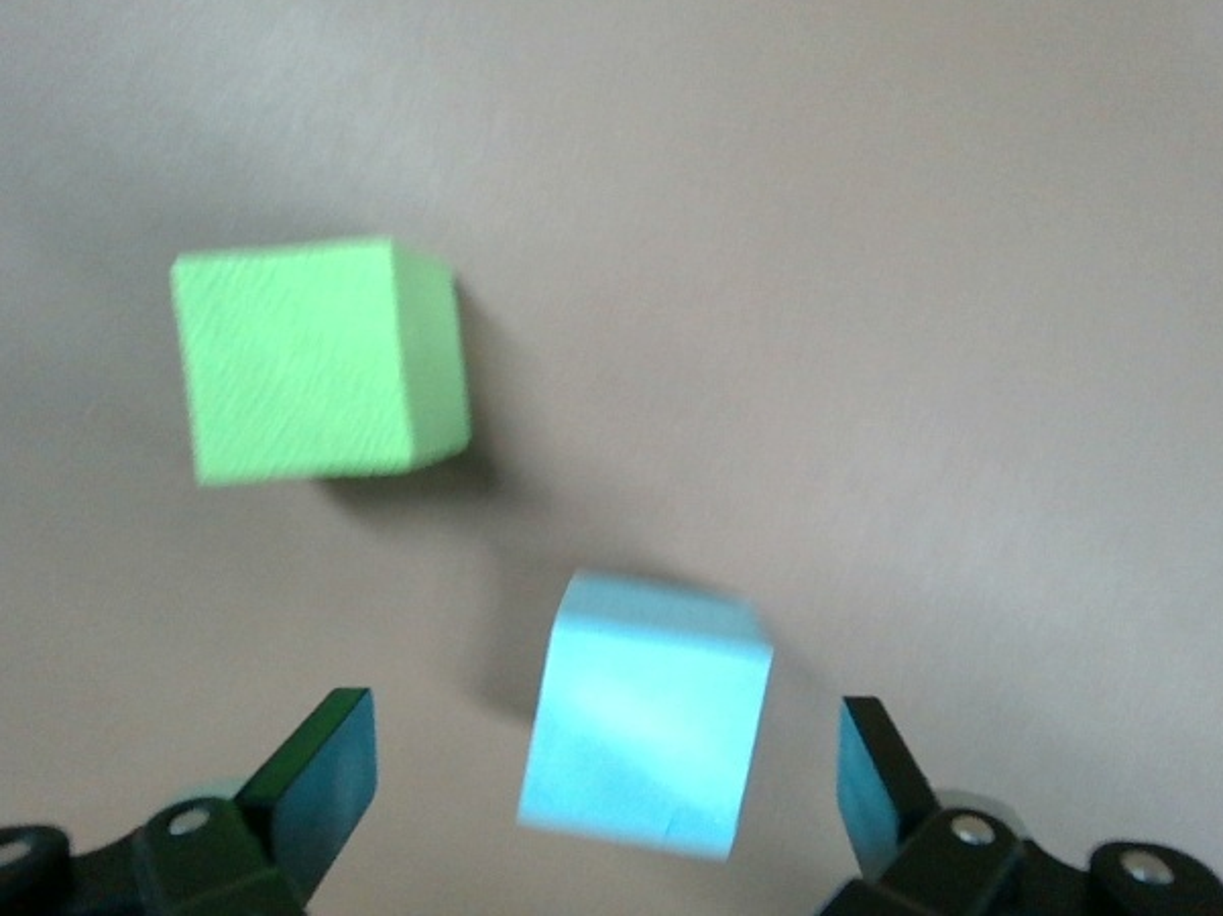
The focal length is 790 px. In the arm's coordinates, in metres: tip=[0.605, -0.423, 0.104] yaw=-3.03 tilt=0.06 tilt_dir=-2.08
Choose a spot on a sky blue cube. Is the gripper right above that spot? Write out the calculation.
Sky blue cube: at (646, 713)
Spot straight below the gripper: (613, 657)
Offset right in the picture ≈ 0.008 m
Offset up in the picture ≈ -0.016 m
Picture right, in the arm's axes = (cos(yaw), sin(yaw)) = (cos(-3.03), sin(-3.03)) = (-0.994, -0.111)
Picture up, in the arm's axes = (-sin(yaw), cos(yaw)) = (0.111, -0.994)
Move = offset right × picture right + offset up × picture up = 0.008 × (-0.994, -0.111) + (-0.016) × (0.111, -0.994) = (-0.010, 0.015) m
New position = tip + move = (0.605, -0.423) + (-0.010, 0.015) = (0.595, -0.408) m
Distance to move = √((-0.010)² + 0.015²) = 0.018 m
Lined up (within 0.02 m)? 0.018 < 0.02, so yes
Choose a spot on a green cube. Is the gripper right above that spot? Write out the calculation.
Green cube: at (316, 361)
Spot straight below the gripper: (613, 657)
Offset right in the picture ≈ -0.078 m
Offset up in the picture ≈ 0.081 m
Picture right, in the arm's axes = (cos(yaw), sin(yaw)) = (cos(-3.03), sin(-3.03)) = (-0.994, -0.111)
Picture up, in the arm's axes = (-sin(yaw), cos(yaw)) = (0.111, -0.994)
Move = offset right × picture right + offset up × picture up = -0.078 × (-0.994, -0.111) + 0.081 × (0.111, -0.994) = (0.087, -0.072) m
New position = tip + move = (0.605, -0.423) + (0.087, -0.072) = (0.692, -0.495) m
Distance to move = √(0.087² + (-0.072)²) = 0.113 m
Lined up (within 0.02 m)? 0.113 ≥ 0.02, so no
